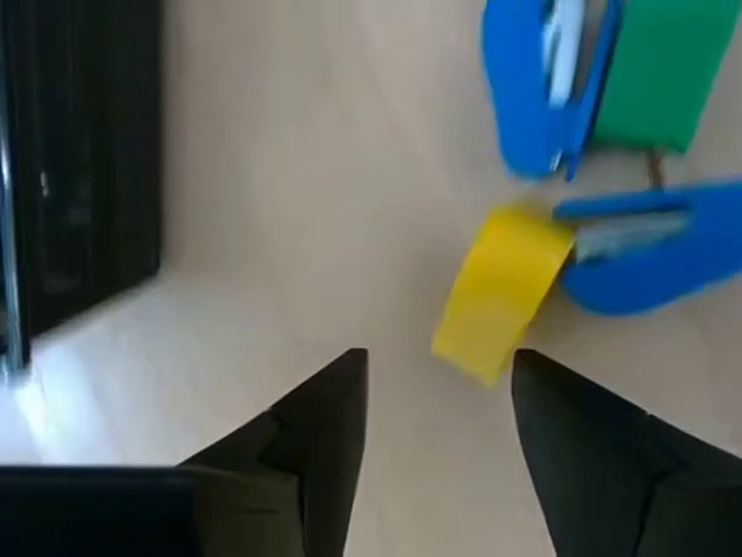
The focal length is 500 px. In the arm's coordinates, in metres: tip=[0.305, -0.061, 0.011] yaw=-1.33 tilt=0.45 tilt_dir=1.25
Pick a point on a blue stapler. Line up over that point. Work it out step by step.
Blue stapler: at (668, 240)
Where the gripper would land: (444, 365)
Gap right in the image ~ 0.044 m
Gap up in the image ~ 0.028 m
Image right, in the arm's axes = (cos(yaw), sin(yaw)) = (cos(-1.33), sin(-1.33)) = (0.238, -0.971)
Image up, in the arm's axes = (-sin(yaw), cos(yaw)) = (0.971, 0.238)
Move = gap right * image right + gap up * image up = 0.044 * (0.238, -0.971) + 0.028 * (0.971, 0.238) = (0.038, -0.036) m
Goal = tip + move = (0.305, -0.061) + (0.038, -0.036) = (0.343, -0.097) m
Distance to move = sqrt(0.038**2 + (-0.036)**2) = 0.052 m
Already lined up (within 0.02 m)? 0.052 >= 0.02, so no
